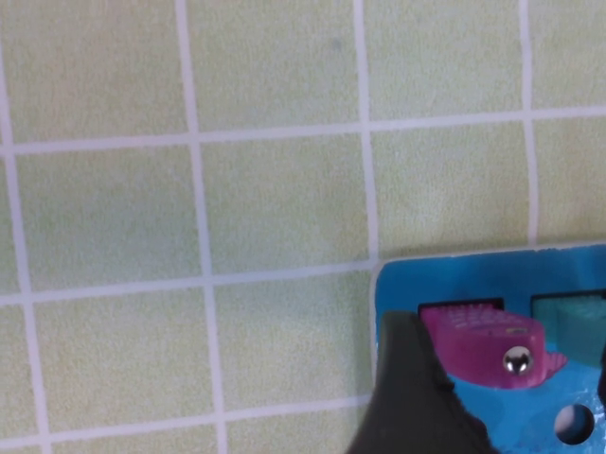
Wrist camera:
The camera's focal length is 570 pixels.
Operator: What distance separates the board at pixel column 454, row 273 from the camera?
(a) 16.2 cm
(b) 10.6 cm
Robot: a
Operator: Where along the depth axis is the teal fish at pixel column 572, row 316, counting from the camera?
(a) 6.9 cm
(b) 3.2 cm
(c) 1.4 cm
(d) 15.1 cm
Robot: d
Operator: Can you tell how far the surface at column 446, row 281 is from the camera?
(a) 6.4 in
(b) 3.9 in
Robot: a
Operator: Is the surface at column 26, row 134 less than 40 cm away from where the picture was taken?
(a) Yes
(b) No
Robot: a
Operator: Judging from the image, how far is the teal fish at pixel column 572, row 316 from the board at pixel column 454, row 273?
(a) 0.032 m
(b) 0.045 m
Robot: a
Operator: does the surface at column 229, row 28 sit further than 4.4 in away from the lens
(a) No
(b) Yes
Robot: b
